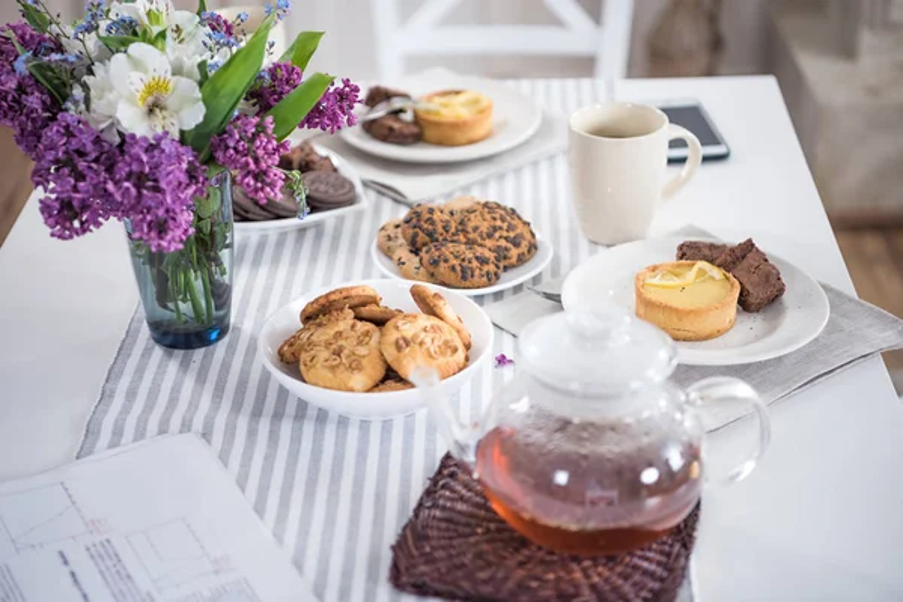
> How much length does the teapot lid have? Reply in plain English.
Roughly 9.4 centimeters at its longest.
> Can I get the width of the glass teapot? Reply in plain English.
19.4 centimeters wide.
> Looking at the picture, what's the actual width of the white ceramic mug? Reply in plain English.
About 12.0 centimeters.
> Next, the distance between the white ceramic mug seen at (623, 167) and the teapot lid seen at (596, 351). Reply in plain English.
approx 42.4 centimeters
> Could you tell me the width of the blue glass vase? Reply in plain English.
Just about 7.7 centimeters.
